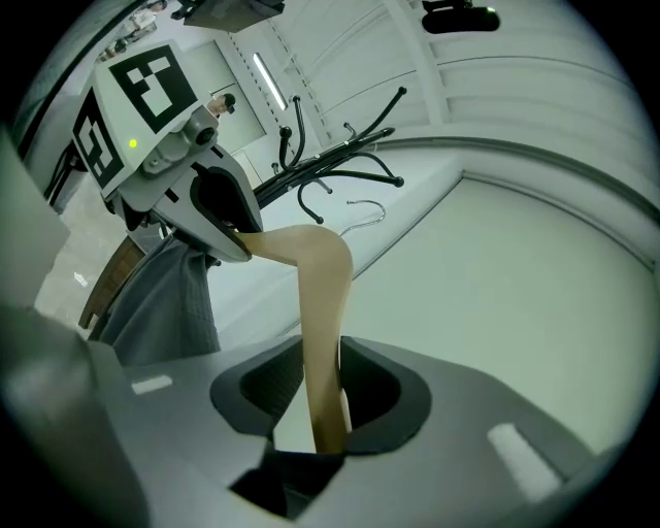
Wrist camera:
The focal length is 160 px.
(1) Not the pixel distance, the real one: how far is point (458, 281) from point (398, 160), in cm?
Solution: roughly 103.5 cm
(2) What's the camera depth reading for the hook at (384, 213), in cm?
Solution: roughly 61.0 cm
(3) delta depth point (275, 123) vs point (201, 259), in cm?
Solution: roughly 324.4 cm
(4) Quick one: point (365, 119) nearer the lens than point (398, 160)?
Solution: no
(5) How much distance separates the camera from point (258, 301), in cm?
Solution: roughly 50.9 cm
(6) What's the camera depth reading for point (458, 281), in cm?
Solution: roughly 45.7 cm
(7) is the camera less than 200 cm away from point (428, 138)
Solution: yes
(8) Estimate the real-world distance between point (365, 119) and the hook at (384, 213). Answer in cm.
Solution: roughly 183.2 cm
